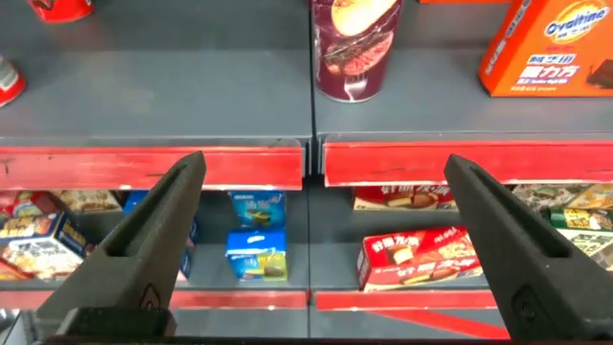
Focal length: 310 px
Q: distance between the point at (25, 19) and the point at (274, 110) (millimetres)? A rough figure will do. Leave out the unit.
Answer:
340
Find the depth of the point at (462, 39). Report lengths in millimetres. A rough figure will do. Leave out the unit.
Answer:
346
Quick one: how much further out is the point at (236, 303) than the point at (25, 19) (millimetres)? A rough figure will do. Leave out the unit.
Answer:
183
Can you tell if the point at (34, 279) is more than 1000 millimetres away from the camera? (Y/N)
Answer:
N
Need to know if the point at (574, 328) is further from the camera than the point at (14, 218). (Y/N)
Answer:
N
